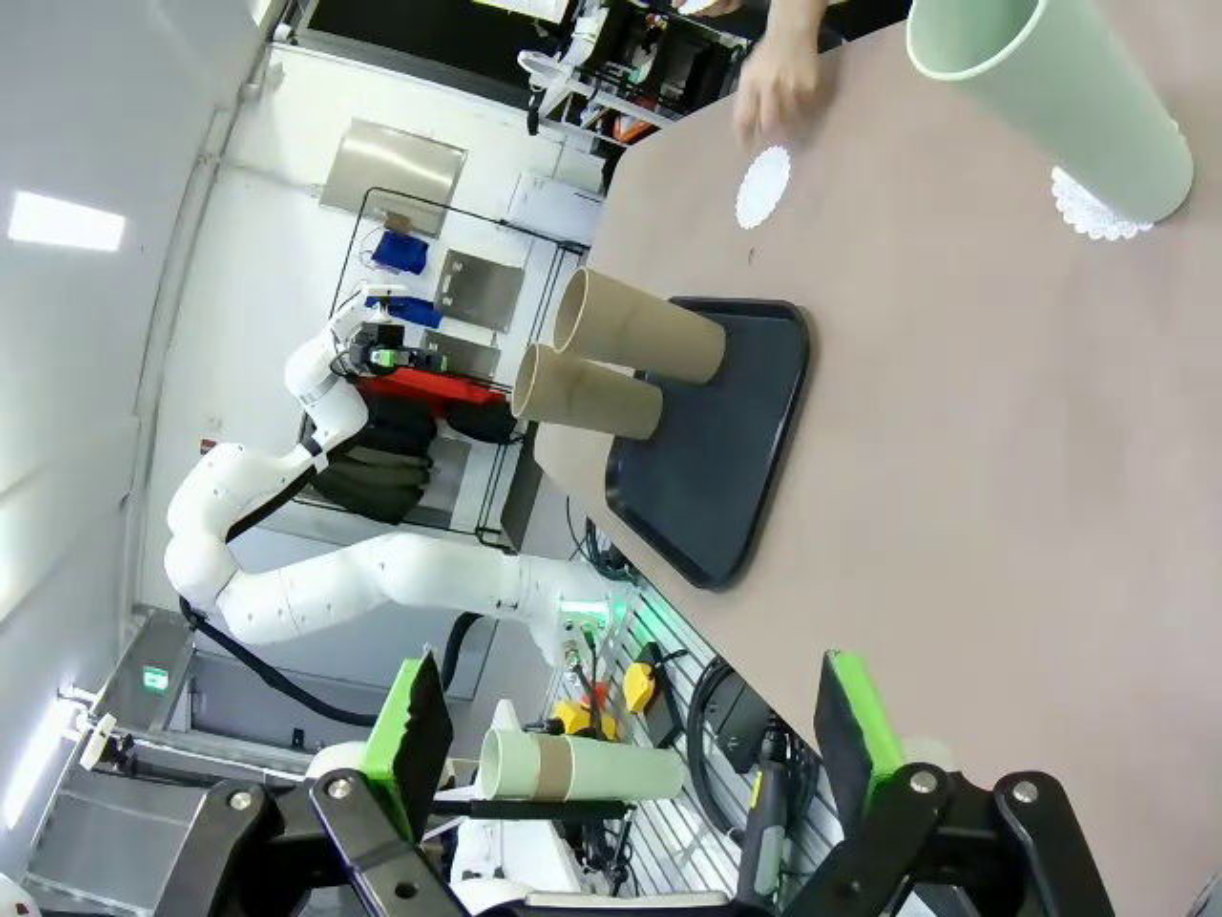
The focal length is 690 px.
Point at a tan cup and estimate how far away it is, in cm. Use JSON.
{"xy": [608, 319], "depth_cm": 61.7}
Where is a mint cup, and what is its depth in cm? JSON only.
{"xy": [1045, 65], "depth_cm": 19.3}
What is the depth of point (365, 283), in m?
3.983
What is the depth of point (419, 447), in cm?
409.3
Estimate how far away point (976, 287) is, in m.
0.391
